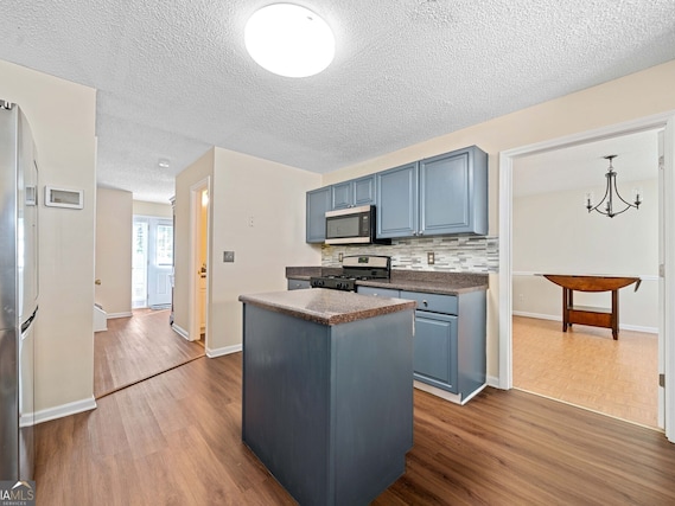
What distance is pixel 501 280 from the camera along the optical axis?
250cm

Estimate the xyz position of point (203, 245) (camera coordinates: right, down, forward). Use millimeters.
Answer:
(-1955, -105, 4275)

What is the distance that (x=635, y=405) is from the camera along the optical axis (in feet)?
7.11

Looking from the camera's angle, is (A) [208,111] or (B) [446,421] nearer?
(B) [446,421]

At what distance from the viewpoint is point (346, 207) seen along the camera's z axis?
3.59 metres

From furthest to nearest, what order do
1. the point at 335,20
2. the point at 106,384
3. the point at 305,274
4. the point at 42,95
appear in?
1. the point at 305,274
2. the point at 106,384
3. the point at 42,95
4. the point at 335,20

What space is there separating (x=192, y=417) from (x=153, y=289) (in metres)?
5.54

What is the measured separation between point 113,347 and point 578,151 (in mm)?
6099

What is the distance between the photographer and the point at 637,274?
4.52 meters

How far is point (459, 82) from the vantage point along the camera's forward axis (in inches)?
79.7

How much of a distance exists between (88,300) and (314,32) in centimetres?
234

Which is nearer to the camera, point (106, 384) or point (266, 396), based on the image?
point (266, 396)

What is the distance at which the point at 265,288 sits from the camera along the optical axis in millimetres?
3729

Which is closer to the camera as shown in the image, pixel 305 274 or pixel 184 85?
pixel 184 85

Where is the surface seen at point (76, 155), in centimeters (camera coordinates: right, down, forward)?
(-187, -70, 210)

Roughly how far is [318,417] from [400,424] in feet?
1.73

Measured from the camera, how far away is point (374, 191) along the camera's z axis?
3.27 m

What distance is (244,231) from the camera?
3.54 metres

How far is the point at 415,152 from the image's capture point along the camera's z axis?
10.4 feet

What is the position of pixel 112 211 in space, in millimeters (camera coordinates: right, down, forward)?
(-4143, -765, 5396)

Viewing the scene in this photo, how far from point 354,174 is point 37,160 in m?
3.02

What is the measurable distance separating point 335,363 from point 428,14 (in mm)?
1716

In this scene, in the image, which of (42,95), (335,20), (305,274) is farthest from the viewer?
(305,274)
